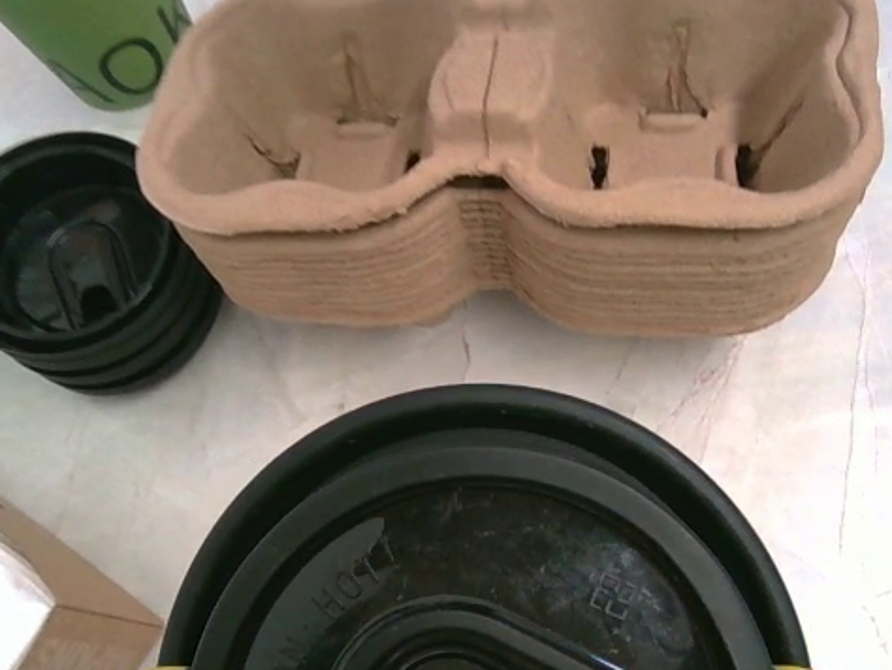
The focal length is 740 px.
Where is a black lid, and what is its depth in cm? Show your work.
Position in the image: (63, 268)
Edge pixels: (1, 157), (135, 384)
Size in pixels = √((135 - 1)² + (384 - 157)²) = 264 px
Physical size ≈ 9.7 cm
Depth = focal length × physical size / size in pixels = 740 × 9.7 / 264 = 27.2 cm
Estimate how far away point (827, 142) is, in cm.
19.4
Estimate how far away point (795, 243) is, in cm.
18.9
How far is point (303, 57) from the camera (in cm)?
25.2
